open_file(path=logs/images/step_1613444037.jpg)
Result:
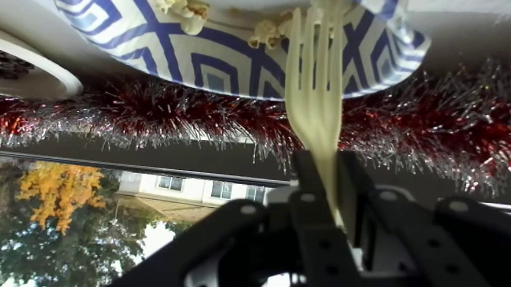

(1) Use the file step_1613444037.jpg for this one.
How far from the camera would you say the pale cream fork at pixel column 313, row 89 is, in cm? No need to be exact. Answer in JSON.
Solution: {"result_cm": 17}
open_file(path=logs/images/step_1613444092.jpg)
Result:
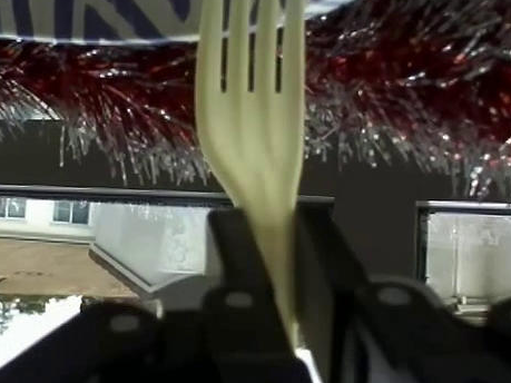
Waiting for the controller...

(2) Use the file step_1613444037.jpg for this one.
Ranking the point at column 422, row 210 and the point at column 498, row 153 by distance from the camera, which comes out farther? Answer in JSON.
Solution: {"result": "point at column 498, row 153"}
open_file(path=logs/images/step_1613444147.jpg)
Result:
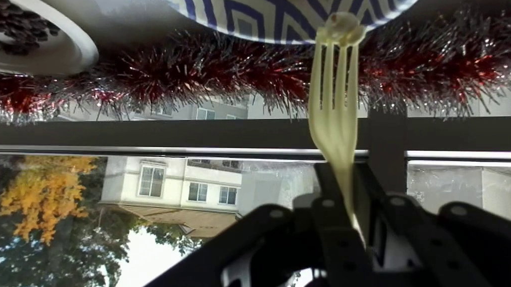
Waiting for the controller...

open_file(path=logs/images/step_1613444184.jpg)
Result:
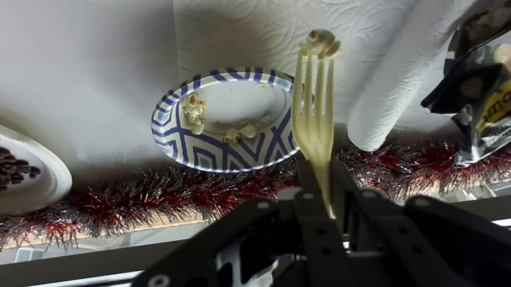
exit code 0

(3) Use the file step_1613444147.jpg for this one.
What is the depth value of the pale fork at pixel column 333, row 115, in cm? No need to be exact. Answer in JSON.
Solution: {"result_cm": 17}
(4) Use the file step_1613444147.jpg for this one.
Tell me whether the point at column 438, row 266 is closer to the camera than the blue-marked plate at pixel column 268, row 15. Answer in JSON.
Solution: {"result": true}
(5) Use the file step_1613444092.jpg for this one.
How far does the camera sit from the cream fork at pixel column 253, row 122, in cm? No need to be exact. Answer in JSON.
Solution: {"result_cm": 18}
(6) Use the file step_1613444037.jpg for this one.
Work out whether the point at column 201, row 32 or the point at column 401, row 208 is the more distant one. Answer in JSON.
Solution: {"result": "point at column 201, row 32"}
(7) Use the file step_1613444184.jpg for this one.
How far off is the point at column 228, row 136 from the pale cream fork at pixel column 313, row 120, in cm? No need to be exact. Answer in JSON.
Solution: {"result_cm": 18}
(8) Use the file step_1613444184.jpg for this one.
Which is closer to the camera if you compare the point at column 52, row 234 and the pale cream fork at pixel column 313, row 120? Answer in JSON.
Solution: {"result": "pale cream fork at pixel column 313, row 120"}
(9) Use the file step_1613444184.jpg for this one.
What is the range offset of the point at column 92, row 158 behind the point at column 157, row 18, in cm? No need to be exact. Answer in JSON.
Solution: {"result_cm": 14}
